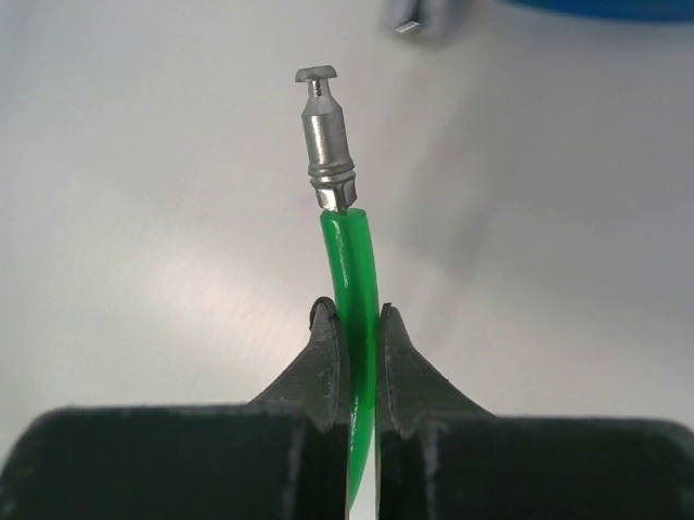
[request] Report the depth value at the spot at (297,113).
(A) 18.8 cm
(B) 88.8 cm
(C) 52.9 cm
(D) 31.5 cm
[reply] A
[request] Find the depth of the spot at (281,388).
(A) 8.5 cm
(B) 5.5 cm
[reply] A
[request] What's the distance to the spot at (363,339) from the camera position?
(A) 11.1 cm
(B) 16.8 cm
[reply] A
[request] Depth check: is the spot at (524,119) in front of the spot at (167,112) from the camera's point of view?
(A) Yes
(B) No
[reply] A
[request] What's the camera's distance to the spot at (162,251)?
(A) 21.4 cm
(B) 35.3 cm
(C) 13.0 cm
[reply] A
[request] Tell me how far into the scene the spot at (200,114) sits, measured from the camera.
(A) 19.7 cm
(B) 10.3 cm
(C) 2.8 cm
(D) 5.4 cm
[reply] A
